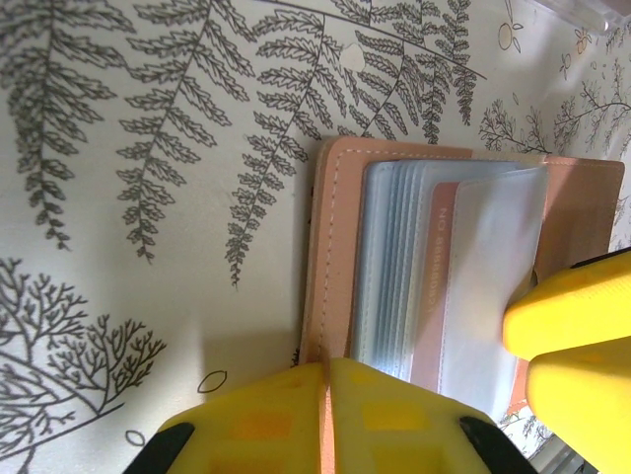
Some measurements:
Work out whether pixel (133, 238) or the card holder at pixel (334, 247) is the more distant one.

the card holder at pixel (334, 247)

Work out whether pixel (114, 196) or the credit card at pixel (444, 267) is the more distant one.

the credit card at pixel (444, 267)

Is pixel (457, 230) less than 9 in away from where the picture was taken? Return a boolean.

true

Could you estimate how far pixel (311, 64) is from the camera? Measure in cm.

about 7.8 cm

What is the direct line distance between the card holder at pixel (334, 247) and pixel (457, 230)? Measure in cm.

about 3.8 cm

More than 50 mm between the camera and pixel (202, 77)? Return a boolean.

true

